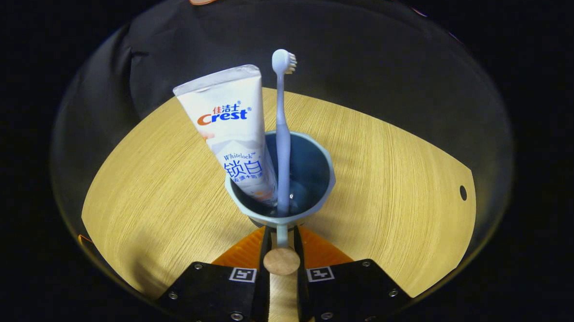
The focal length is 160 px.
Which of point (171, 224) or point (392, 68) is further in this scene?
point (392, 68)

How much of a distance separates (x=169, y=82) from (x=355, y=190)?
788 millimetres

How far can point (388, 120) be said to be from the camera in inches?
12.17

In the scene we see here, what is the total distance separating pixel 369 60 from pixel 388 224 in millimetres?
317

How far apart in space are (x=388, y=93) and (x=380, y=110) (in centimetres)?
5.8

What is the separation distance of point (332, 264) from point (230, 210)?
0.503ft

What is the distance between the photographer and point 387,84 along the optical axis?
225 mm

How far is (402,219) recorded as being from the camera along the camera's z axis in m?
0.175

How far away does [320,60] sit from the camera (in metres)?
0.245

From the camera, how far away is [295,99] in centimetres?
35.1

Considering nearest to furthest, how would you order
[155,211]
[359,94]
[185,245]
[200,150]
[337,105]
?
[185,245]
[155,211]
[200,150]
[359,94]
[337,105]

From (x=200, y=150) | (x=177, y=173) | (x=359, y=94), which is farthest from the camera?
(x=359, y=94)

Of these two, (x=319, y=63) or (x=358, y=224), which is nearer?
(x=358, y=224)

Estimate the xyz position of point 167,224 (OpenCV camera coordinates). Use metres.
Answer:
(-0.173, 0.108, 0.158)

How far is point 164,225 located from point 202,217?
73 millimetres

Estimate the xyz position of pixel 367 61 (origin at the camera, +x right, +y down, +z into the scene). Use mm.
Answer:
(155, -209, 203)

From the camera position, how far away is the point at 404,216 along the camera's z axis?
178mm

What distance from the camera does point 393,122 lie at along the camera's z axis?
0.304 m

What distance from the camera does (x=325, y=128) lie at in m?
0.292

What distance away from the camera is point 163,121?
305mm

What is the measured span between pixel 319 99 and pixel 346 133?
0.444 feet

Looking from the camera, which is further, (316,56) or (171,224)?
(316,56)

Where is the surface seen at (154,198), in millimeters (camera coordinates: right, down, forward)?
(-220, 72, 180)
